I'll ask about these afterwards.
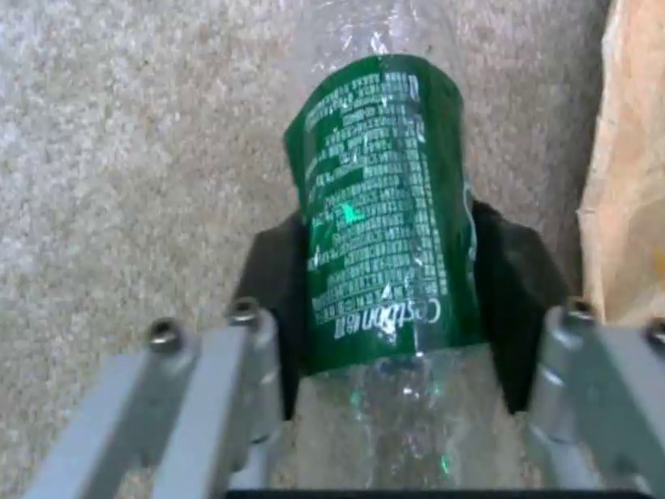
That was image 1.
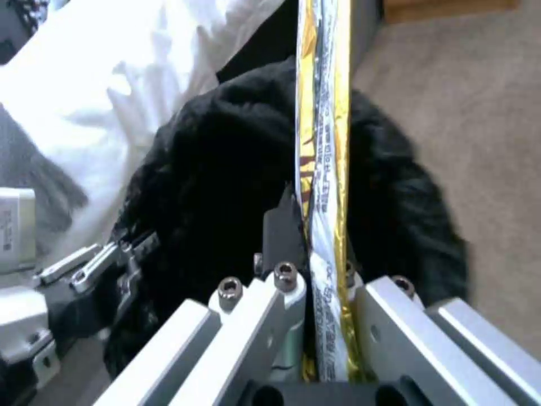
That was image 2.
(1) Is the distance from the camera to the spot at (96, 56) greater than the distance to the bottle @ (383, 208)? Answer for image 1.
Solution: Yes.
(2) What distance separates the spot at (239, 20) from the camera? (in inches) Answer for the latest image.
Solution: 26.3 in.
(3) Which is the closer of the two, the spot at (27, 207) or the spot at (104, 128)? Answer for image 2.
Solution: The spot at (27, 207).
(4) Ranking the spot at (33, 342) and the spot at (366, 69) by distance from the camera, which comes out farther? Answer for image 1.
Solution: The spot at (33, 342).
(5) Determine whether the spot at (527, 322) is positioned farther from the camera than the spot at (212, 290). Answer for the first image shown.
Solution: No.
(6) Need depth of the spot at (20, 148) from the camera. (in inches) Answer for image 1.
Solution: 6.3 in.
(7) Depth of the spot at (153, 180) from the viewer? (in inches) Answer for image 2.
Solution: 10.0 in.
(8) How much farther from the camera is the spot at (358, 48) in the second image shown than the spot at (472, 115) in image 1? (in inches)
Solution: 32.2 in.
